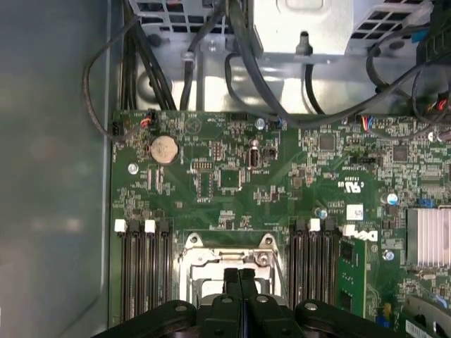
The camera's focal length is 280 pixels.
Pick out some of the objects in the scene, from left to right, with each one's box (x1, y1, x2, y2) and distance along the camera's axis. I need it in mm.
- green motherboard: [109, 111, 451, 327], 213 mm
- silver screw: [128, 163, 139, 175], 208 mm
- black memory slot: [129, 236, 137, 318], 206 mm
- black cable: [180, 0, 226, 111], 184 mm
- silver screw: [208, 40, 216, 52], 223 mm
- black cable: [224, 53, 279, 122], 226 mm
- black cable: [229, 0, 423, 129], 143 mm
- silver screw: [254, 118, 266, 130], 211 mm
- silver screw: [257, 296, 268, 303], 113 mm
- black memory slot: [289, 232, 302, 309], 208 mm
- black cable: [304, 64, 326, 115], 221 mm
- silver screw: [304, 303, 318, 311], 107 mm
- black memory slot: [307, 232, 319, 299], 208 mm
- black cable: [366, 25, 428, 99], 203 mm
- silver screw: [383, 250, 395, 261], 211 mm
- silver heat sink: [407, 208, 451, 267], 198 mm

